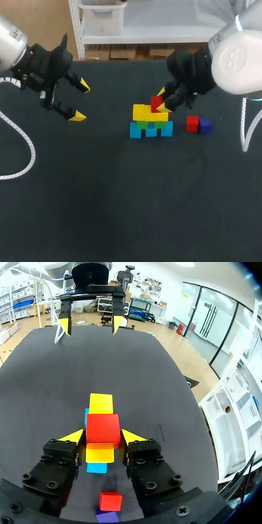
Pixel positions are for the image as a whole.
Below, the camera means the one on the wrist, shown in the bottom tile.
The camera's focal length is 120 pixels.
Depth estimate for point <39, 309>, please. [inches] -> Looks like 44.7 in.
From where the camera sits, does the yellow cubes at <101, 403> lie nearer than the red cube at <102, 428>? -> no
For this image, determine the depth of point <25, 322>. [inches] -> About 75.3 in.
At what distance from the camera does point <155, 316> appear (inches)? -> Point <155, 316> sits about 148.1 in away.
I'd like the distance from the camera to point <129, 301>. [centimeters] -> Roughly 285.9 cm.
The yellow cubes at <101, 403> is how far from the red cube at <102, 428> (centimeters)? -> About 5.0 cm.
